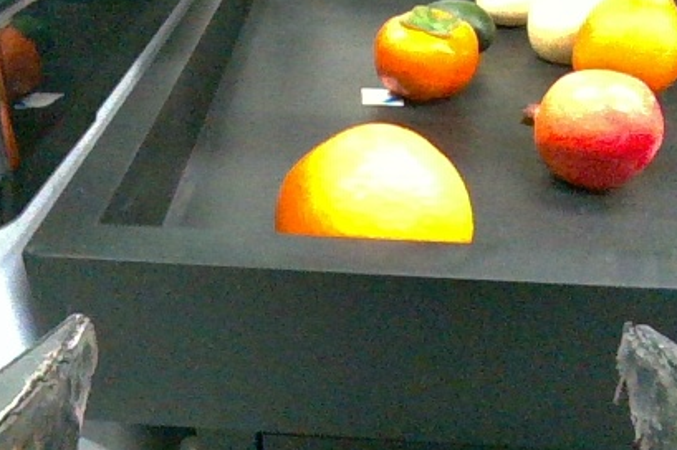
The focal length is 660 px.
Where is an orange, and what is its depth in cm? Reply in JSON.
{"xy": [376, 181], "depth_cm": 28.2}
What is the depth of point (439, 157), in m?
0.314
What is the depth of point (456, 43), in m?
0.534
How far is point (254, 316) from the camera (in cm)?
23.6
